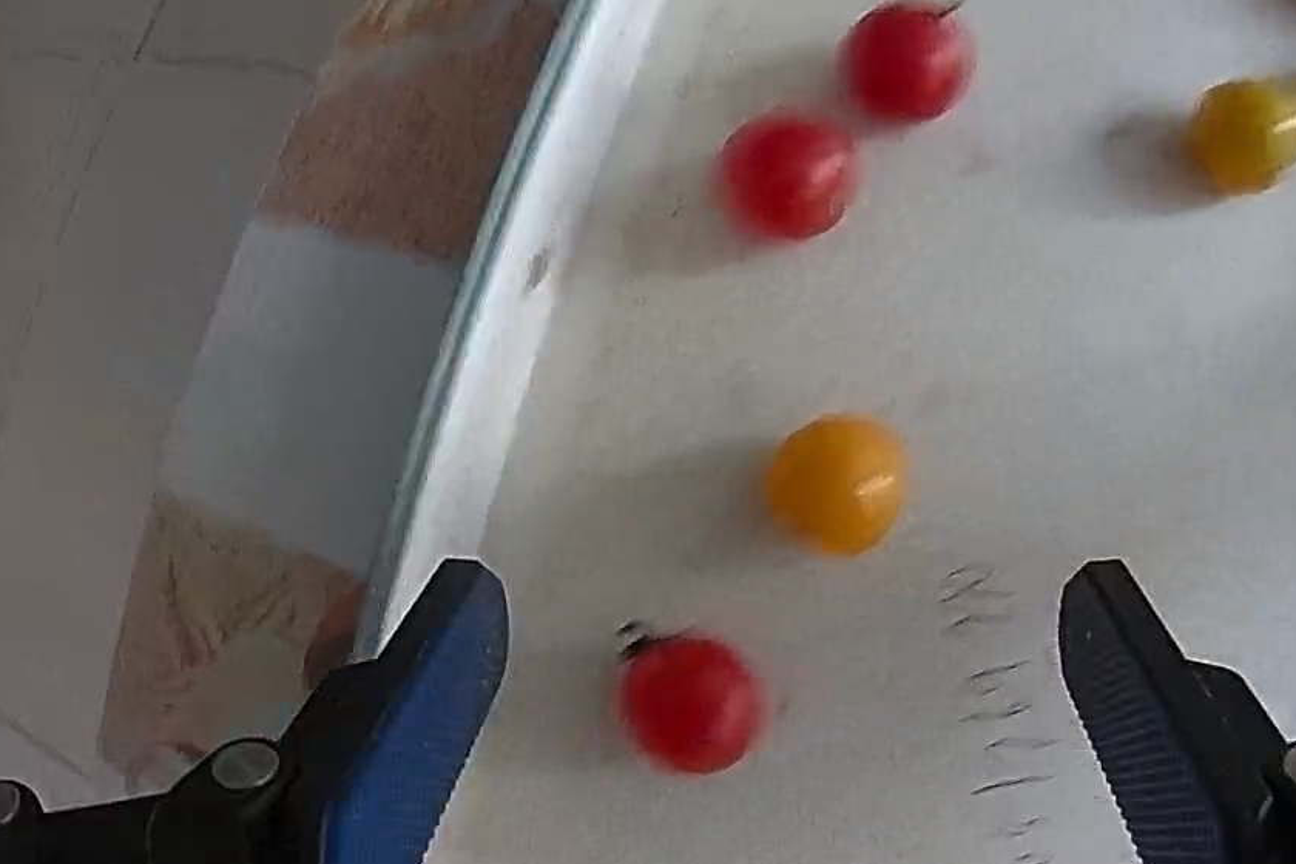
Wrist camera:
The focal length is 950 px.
(1) Compute the depth of the red cherry tomato at (x=786, y=172) in camera coordinates.
A. 52.9 cm
B. 28.5 cm
C. 15.4 cm
Solution: C
(2) Compute the depth of the white tray at (x=1102, y=360) in camera coordinates.
A. 16.0 cm
B. 7.5 cm
Solution: A
(3) Compute the depth of the small red tomato at (x=906, y=53) in camera coordinates.
A. 8.6 cm
B. 29.3 cm
C. 15.9 cm
Solution: C
